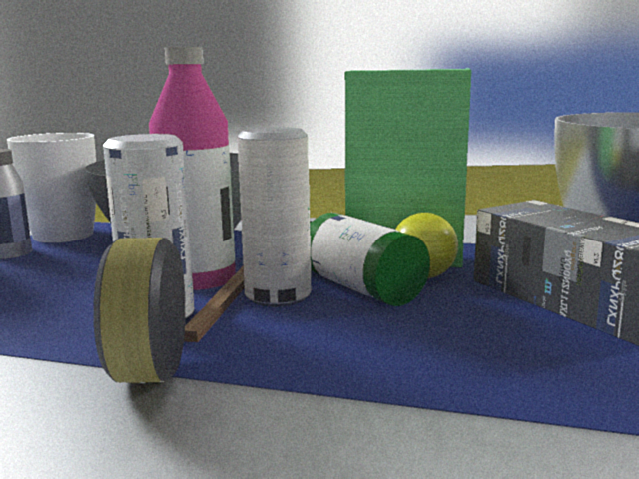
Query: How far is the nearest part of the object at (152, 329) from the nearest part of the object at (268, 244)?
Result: 8.0 centimeters
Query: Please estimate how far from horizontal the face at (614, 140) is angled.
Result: 89 degrees
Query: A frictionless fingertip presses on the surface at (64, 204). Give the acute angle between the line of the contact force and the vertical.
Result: 82 degrees
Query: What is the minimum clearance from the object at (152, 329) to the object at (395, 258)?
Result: 13.7 centimeters
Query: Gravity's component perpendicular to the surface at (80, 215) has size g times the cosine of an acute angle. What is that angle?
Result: 80 degrees
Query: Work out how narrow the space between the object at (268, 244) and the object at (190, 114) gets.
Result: 3.1 centimeters
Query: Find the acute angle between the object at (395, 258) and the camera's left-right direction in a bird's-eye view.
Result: 54 degrees
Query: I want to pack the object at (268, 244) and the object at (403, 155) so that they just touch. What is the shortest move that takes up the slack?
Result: 7.9 centimeters
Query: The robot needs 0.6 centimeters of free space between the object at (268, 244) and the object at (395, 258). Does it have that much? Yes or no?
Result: yes
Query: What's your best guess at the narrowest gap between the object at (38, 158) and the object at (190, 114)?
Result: 16.2 centimeters
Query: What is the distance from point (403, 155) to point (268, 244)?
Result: 16.2 centimeters
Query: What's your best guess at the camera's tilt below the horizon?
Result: 15 degrees
